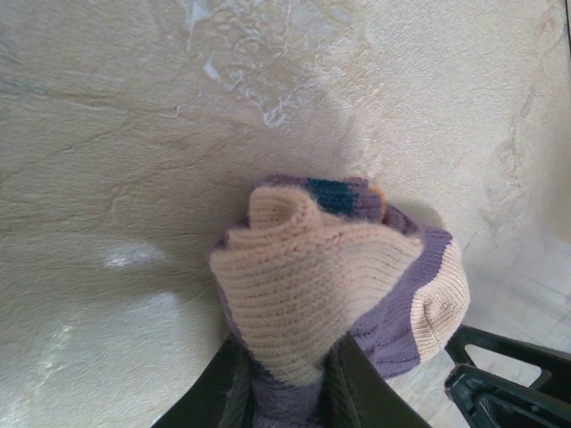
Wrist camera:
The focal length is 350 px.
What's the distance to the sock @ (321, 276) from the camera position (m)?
About 0.069 meters.
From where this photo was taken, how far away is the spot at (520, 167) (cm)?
19.2 centimeters or so.
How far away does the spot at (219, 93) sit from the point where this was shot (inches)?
Around 3.3 inches.
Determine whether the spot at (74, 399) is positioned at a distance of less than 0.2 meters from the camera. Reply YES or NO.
YES
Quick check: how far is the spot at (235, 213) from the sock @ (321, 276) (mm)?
39 millimeters
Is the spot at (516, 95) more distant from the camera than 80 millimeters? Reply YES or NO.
YES
